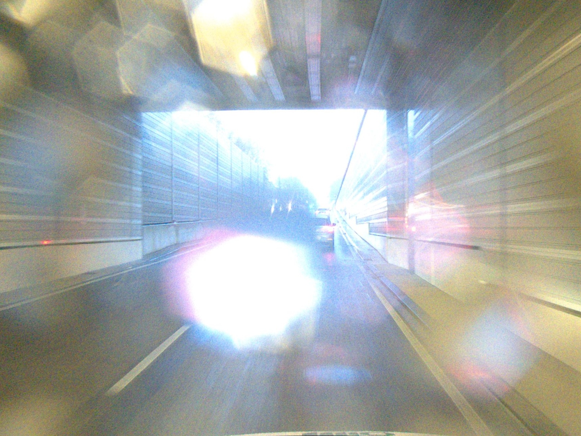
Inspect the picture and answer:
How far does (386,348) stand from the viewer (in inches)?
270

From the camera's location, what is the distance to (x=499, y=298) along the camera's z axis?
26.9ft

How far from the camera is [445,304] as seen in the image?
33.1 feet

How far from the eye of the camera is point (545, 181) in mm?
6583

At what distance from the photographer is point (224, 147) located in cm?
3632

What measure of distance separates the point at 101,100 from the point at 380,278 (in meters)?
8.69

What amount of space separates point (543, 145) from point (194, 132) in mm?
23250

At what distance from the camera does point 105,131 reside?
16235 mm

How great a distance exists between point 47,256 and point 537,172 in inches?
403

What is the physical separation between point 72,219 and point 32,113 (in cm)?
277

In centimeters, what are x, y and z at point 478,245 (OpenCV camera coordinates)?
(307, 42, 945)

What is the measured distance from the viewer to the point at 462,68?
10.4m

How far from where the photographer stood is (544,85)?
6.52 metres

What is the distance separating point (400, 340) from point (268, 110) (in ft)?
42.6

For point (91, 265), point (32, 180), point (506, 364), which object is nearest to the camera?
point (506, 364)

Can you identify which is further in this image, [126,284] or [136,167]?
[136,167]

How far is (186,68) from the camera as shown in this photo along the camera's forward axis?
14.7m

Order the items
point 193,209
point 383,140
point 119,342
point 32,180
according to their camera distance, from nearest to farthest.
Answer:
point 119,342, point 32,180, point 383,140, point 193,209

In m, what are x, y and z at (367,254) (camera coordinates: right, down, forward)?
(2.90, 1.31, 21.93)

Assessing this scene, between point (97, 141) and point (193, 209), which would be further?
point (193, 209)

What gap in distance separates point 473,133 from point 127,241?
11749 mm

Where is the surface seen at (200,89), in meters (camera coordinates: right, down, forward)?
(-2.56, -3.50, 16.80)

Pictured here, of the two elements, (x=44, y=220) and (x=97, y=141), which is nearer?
(x=44, y=220)
